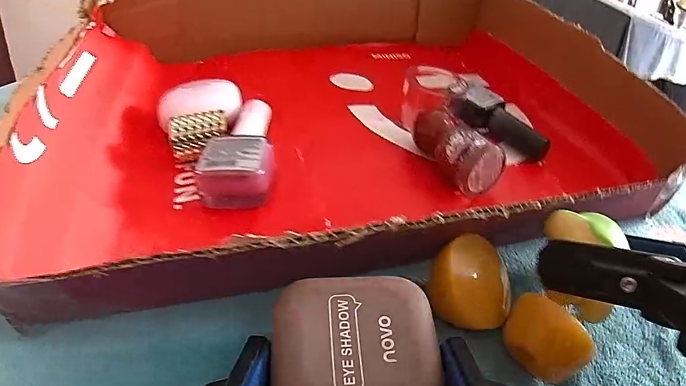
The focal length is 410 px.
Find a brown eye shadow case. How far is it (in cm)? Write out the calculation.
Location: (354, 355)
Edges: (271, 359), (440, 354)
Apparent size = sqrt((440 - 271)^2 + (359 - 354)^2) = 169 px
Physical size ≈ 4.6 cm
Depth = focal length * physical size / apparent size = 410 * 4.6 / 169 = 11.2 cm
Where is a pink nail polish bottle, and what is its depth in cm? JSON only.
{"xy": [235, 168], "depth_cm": 17.4}
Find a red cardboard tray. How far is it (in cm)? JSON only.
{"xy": [106, 225], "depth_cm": 16.2}
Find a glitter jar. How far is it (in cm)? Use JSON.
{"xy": [460, 145], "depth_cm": 19.4}
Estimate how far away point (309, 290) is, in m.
0.118
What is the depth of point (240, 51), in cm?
31.7
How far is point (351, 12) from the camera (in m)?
0.320
